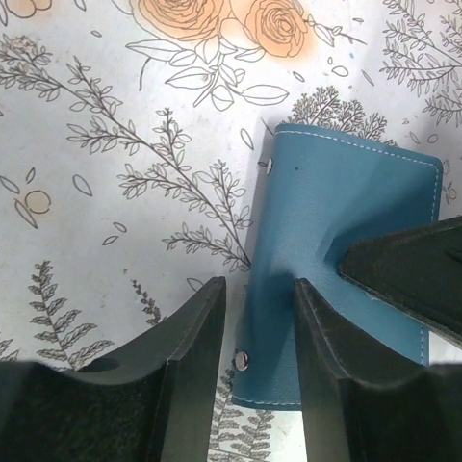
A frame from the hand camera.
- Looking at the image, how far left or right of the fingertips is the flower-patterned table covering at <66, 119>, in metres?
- 0.062 m to the left.
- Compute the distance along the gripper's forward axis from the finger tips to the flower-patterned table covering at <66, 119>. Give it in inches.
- 1.3 in.
